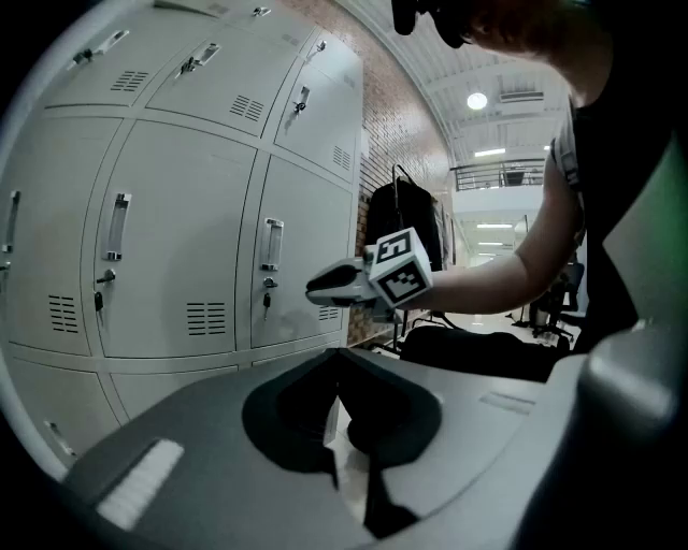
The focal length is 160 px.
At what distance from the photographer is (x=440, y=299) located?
25.4 cm

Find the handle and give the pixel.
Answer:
[271,244]

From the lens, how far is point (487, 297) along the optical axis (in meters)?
0.220

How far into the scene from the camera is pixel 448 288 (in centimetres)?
24.5

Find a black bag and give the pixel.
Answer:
(485, 351)
